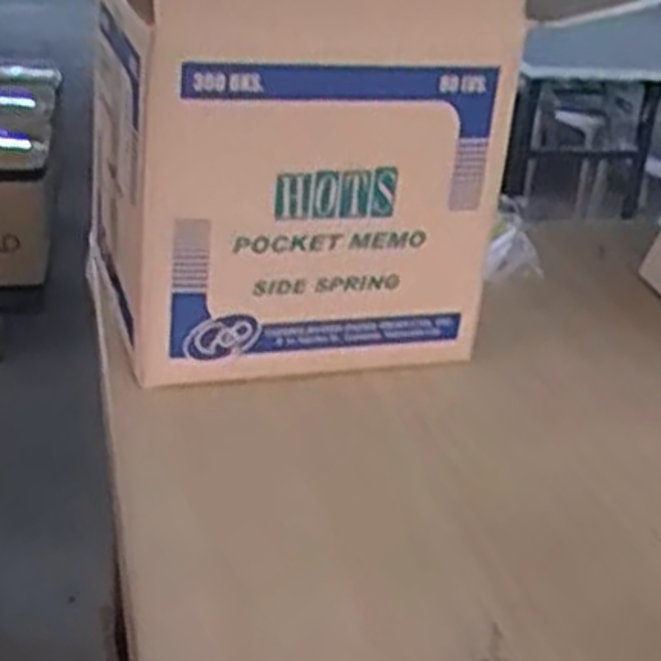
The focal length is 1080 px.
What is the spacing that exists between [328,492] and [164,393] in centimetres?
19.8

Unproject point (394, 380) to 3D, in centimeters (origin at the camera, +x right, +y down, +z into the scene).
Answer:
(5.7, 4.4, 96.5)

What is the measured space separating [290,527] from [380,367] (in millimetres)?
254

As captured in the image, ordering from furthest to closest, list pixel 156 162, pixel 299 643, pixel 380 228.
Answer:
pixel 380 228, pixel 156 162, pixel 299 643

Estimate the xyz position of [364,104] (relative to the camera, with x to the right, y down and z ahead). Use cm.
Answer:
(2.7, -18.3, 87.2)

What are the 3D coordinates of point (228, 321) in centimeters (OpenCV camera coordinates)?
(-8.7, -0.8, 92.0)

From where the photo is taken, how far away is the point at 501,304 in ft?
3.775

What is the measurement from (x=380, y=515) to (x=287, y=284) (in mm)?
239

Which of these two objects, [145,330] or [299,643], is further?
[145,330]

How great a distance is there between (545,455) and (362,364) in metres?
0.183

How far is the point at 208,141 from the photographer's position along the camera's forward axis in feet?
2.763

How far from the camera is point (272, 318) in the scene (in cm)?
93.4

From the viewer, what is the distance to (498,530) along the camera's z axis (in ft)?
2.574

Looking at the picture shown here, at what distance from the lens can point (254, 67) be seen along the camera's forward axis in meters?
0.835

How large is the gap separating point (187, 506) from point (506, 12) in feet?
1.547

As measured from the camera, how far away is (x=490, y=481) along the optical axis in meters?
0.846

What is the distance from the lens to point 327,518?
0.761 m

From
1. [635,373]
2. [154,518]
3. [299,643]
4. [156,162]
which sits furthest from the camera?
[635,373]

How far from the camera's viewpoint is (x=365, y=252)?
0.935m

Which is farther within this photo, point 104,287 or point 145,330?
point 104,287

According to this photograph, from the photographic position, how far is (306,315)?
94.5cm

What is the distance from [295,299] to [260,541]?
254mm
